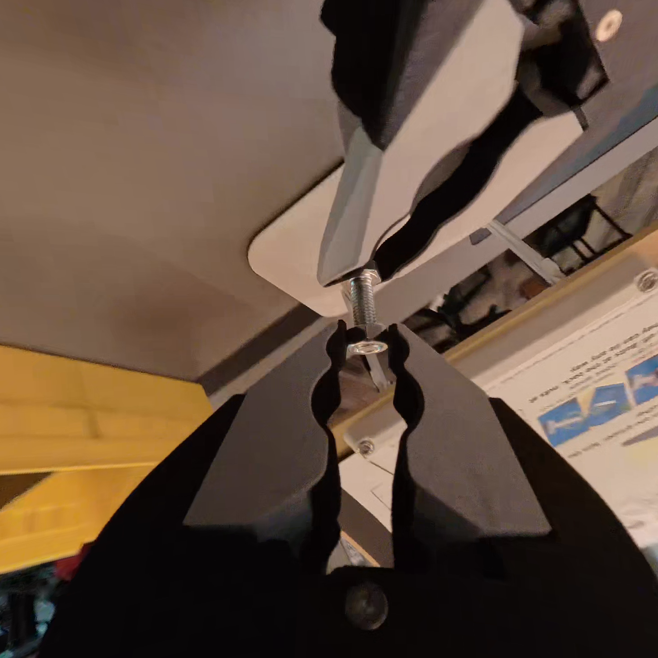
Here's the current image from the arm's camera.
The camera is separated from the spot at pixel (x=581, y=409) by 22.9cm.
The depth at the spot at pixel (x=315, y=270) is 34.1cm.
The depth of the spot at pixel (x=39, y=434) is 24.2cm.
The camera is separated from the spot at pixel (x=337, y=21) by 11.1cm.
The range from the camera to the spot at pixel (x=217, y=248) is 28.3cm.
From the lens, the spot at pixel (x=656, y=141) is about 40.6cm away.
